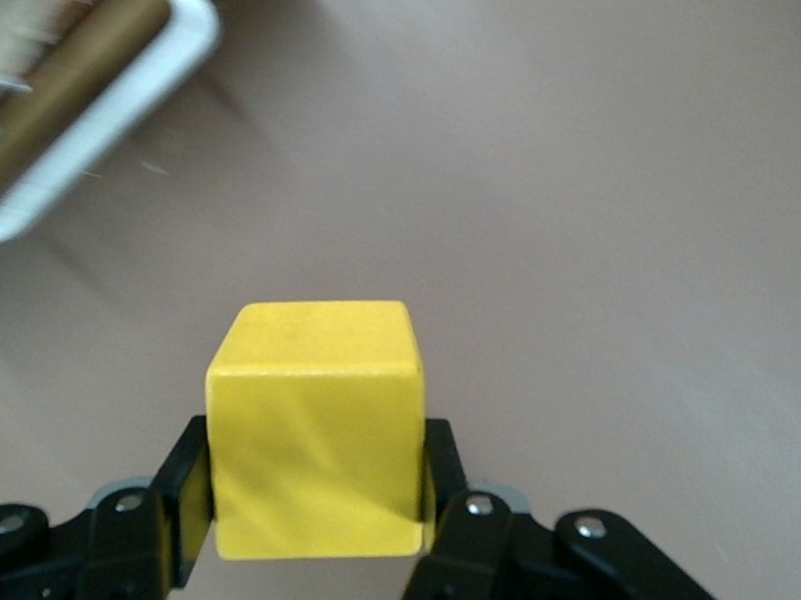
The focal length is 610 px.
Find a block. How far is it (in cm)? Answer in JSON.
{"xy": [315, 429], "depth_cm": 14.1}
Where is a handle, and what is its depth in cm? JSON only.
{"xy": [95, 126], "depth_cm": 29.4}
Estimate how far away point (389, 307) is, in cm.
18.4
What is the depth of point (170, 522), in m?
0.12
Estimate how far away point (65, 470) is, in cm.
46.8
